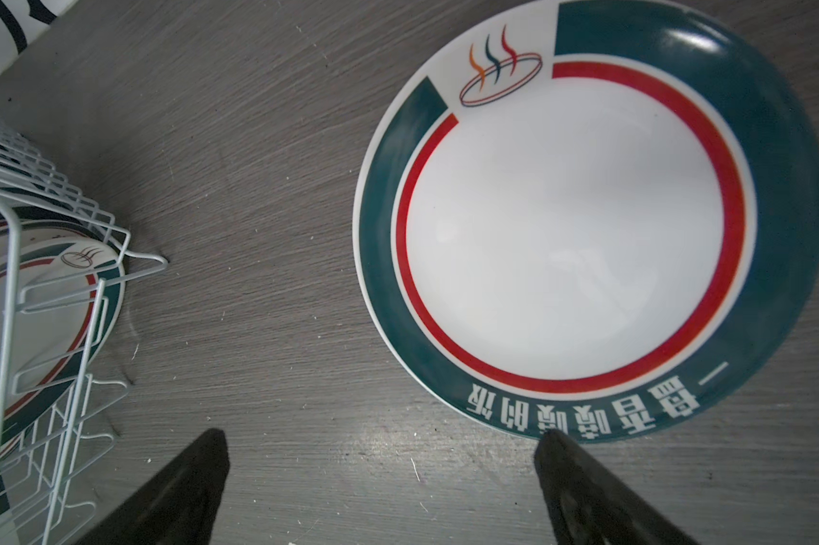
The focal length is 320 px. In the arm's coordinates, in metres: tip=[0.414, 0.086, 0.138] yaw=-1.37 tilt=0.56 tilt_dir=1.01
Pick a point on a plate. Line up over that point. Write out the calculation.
Plate: pixel (592, 196)
Where the gripper would land: (462, 340)
Error right in the picture ~ 0.060 m
Error up in the picture ~ 0.075 m
Picture right, in the arm's axes = (cos(yaw), sin(yaw)) = (cos(-1.37), sin(-1.37)) = (0.199, -0.980)
Picture up, in the arm's axes = (-sin(yaw), cos(yaw)) = (0.980, 0.199)
Move = error right * picture right + error up * picture up = 0.060 * (0.199, -0.980) + 0.075 * (0.980, 0.199) = (0.085, -0.044) m
New position = tip + move = (0.414, 0.086) + (0.085, -0.044) = (0.499, 0.042) m
Distance to move = sqrt(0.085**2 + (-0.044)**2) = 0.096 m
Already lined up (within 0.02 m)? 0.096 >= 0.02, so no
